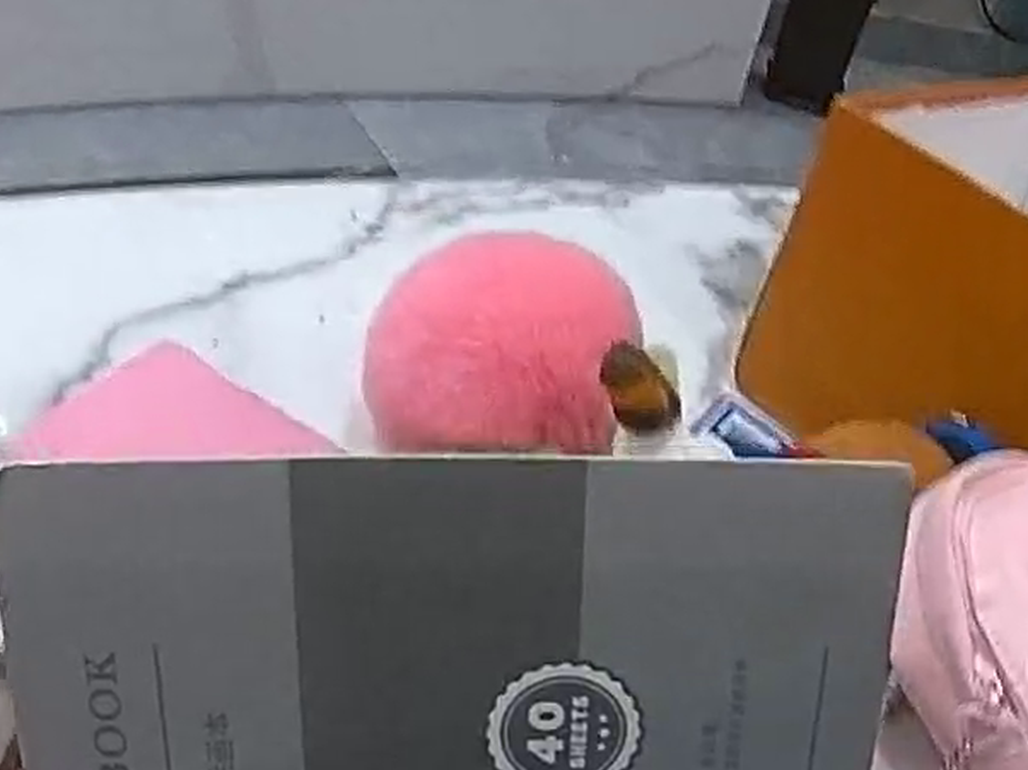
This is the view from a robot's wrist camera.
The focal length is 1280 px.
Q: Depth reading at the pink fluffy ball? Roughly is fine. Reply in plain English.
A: Relative to the camera, the pink fluffy ball sits at a depth of 35 cm.
